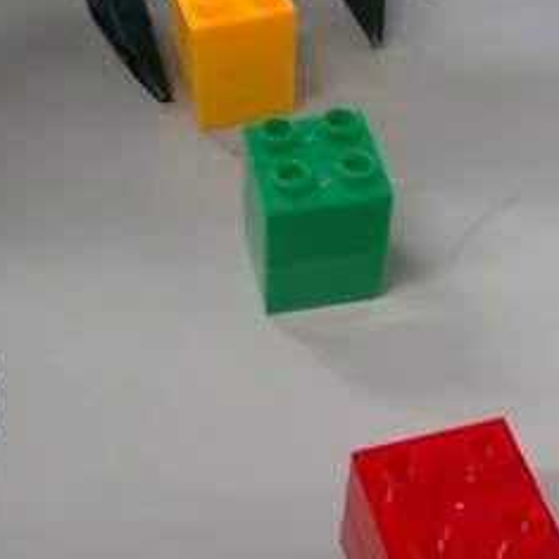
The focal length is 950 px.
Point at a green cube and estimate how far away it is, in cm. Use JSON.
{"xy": [319, 184], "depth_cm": 21.4}
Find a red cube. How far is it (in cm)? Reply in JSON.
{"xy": [457, 553], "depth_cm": 15.2}
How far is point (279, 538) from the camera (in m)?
0.195
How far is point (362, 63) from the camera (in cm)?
29.8
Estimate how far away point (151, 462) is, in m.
0.208
